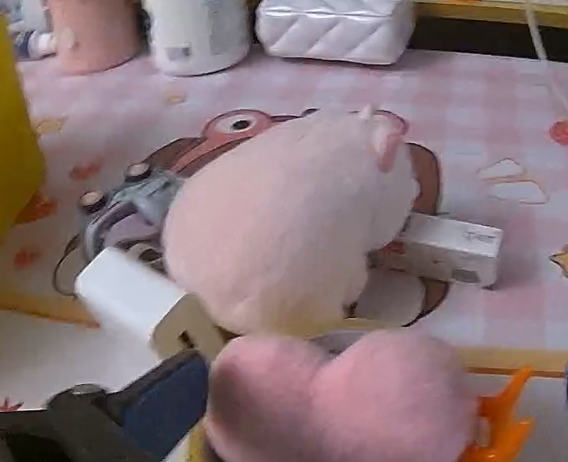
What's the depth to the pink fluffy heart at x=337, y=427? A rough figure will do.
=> 14 cm
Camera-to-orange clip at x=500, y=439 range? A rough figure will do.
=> 14 cm
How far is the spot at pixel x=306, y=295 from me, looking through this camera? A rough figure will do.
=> 21 cm
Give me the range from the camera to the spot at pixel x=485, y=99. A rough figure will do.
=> 41 cm
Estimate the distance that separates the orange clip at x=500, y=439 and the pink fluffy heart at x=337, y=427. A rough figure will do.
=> 4 cm
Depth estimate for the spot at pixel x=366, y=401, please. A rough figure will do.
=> 14 cm
